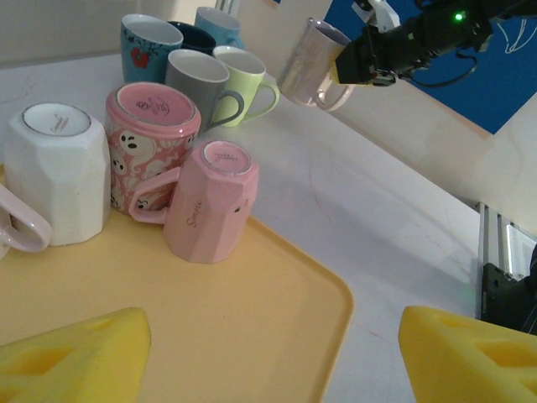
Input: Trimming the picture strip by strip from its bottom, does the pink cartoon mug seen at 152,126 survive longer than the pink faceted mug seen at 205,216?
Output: Yes
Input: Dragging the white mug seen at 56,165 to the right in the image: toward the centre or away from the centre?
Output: Toward the centre
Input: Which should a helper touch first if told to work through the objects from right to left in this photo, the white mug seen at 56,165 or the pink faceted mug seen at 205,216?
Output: The pink faceted mug
